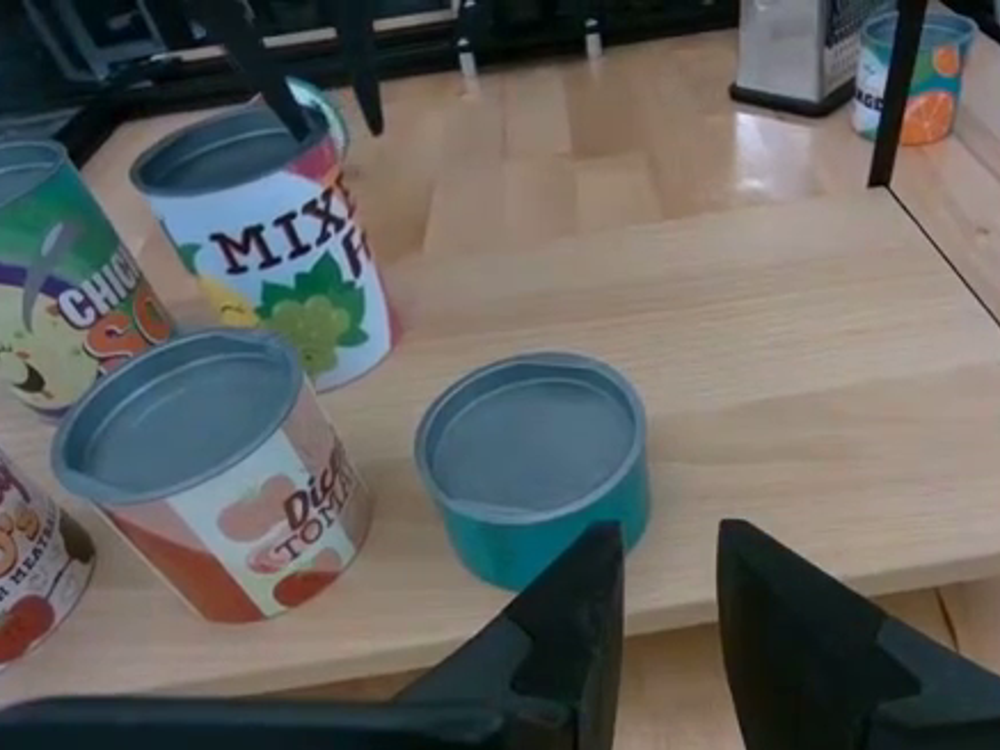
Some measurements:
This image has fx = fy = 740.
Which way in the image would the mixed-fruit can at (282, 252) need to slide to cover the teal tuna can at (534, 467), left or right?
Right
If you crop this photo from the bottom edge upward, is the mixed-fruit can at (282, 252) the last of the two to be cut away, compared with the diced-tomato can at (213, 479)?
Yes
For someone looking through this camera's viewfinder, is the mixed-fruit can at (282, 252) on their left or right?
Left
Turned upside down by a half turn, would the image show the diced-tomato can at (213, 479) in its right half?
Yes
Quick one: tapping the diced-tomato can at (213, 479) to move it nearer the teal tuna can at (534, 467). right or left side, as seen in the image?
Left
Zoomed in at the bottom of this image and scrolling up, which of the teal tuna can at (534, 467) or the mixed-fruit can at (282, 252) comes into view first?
The teal tuna can
